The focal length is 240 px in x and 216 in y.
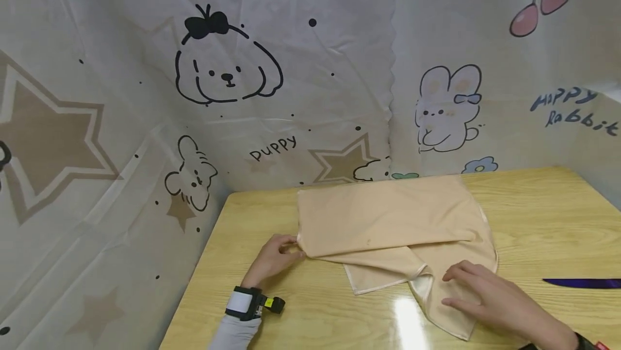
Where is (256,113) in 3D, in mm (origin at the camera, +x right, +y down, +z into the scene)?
(-142, -162, 572)

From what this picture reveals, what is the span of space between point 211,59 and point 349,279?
1.915 feet

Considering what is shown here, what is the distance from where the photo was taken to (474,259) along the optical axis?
20.06 inches

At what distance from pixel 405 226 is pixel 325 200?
0.232 m

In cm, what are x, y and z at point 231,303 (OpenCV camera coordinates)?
(-15.4, 25.9, 44.0)

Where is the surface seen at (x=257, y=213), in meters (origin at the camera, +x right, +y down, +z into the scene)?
(-0.173, 0.126, 0.715)

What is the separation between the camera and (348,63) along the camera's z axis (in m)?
0.479

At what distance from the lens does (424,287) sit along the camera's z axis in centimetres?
48.6

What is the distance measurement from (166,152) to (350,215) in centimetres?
50.3

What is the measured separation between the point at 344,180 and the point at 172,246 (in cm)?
48.4

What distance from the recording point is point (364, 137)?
0.622 m

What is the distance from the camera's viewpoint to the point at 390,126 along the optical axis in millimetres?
577

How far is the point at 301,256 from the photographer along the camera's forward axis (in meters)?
0.569

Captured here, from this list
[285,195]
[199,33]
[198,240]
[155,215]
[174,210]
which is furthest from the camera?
[285,195]

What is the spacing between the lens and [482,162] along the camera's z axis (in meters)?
0.671

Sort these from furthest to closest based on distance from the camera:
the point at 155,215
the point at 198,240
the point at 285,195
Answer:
the point at 285,195, the point at 198,240, the point at 155,215

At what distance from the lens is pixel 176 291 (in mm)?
552

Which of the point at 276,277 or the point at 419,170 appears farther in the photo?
the point at 419,170

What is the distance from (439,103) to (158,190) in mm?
685

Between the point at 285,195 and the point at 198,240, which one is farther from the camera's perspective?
the point at 285,195

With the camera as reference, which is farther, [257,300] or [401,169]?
[401,169]

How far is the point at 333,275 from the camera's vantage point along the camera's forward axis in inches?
21.30

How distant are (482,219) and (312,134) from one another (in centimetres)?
46.7
